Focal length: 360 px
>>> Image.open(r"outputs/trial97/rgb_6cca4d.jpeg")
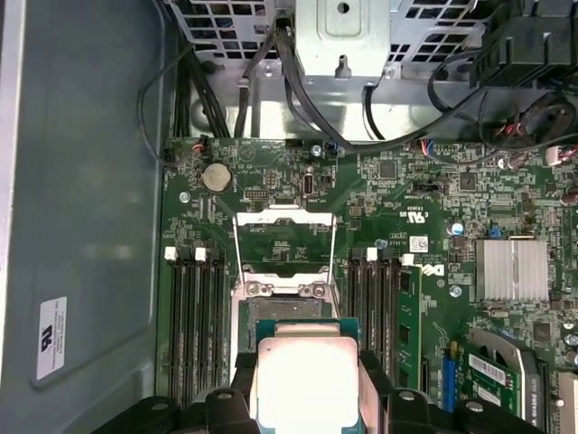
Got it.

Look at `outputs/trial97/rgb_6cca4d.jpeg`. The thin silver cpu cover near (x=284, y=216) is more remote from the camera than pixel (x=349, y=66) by 0.076 m.
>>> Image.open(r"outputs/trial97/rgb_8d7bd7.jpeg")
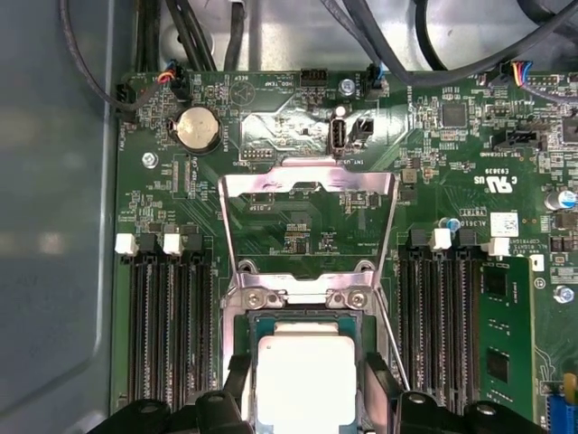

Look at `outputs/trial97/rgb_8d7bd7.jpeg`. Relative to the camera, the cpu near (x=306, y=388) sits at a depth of 0.155 m.
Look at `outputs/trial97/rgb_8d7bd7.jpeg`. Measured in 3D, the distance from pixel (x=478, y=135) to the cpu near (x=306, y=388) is 0.142 m.
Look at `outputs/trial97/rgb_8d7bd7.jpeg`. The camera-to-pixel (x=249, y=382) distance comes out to 0.127 m.
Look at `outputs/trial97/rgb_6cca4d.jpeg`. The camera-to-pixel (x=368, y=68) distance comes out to 0.181 m.
